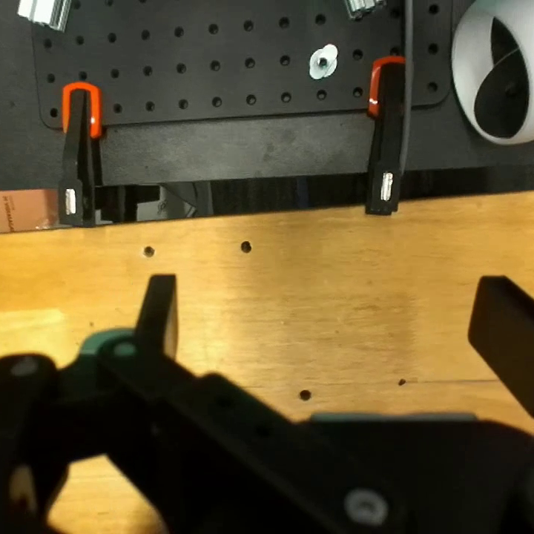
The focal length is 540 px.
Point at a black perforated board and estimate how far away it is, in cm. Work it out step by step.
Position in the image: (140, 47)
Opposite edges: (35, 65), (401, 46)
Span in the image = √((401 − 35)² + (65 − 46)²) = 366 px
True span ≈ 30.6 cm
Depth = focal length × true span ÷ span in the image = 540 × 30.6 ÷ 366 = 45.1 cm
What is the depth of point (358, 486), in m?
0.069
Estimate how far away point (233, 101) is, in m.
0.450
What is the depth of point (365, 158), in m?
0.451
